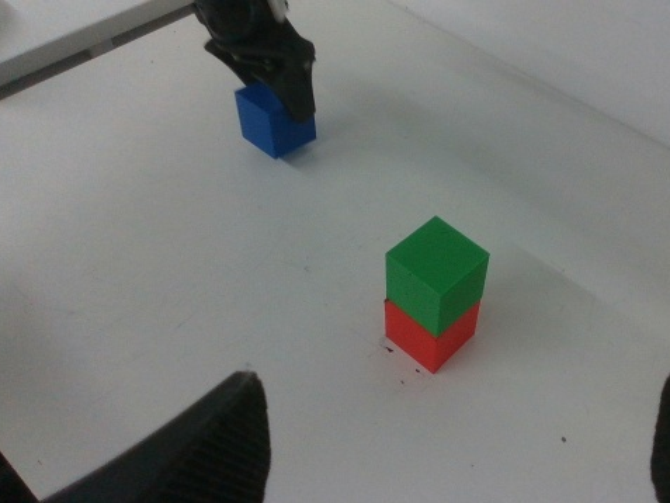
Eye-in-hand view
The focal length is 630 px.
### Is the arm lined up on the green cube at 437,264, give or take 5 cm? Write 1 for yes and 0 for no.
0

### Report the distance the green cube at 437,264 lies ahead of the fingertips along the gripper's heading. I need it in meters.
That'd be 0.28 m.

